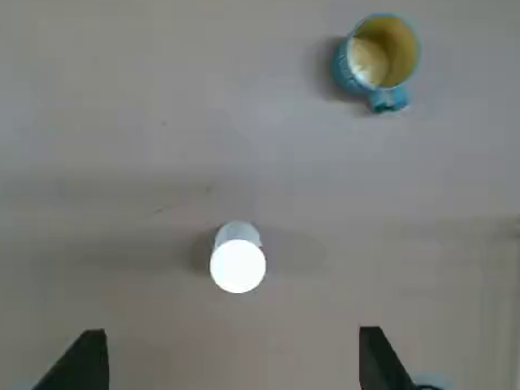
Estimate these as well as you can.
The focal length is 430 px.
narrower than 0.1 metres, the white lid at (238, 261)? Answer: Yes.
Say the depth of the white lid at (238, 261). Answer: Approximately 42.8 centimetres.
